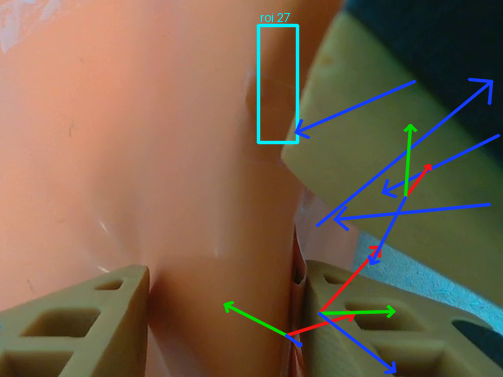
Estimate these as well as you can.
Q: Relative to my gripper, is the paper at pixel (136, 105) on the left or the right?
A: Left
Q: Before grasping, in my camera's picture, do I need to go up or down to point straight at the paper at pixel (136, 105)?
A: Up
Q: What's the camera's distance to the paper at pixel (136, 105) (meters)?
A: 0.101 metres
